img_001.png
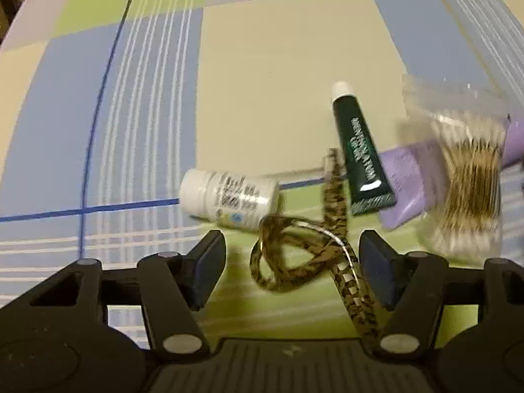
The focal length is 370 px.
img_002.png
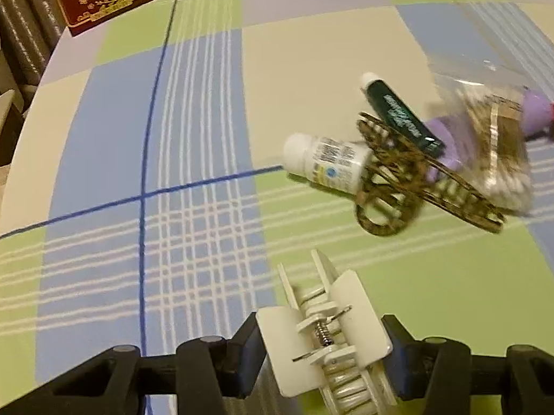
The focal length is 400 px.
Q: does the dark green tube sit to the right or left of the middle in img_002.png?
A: right
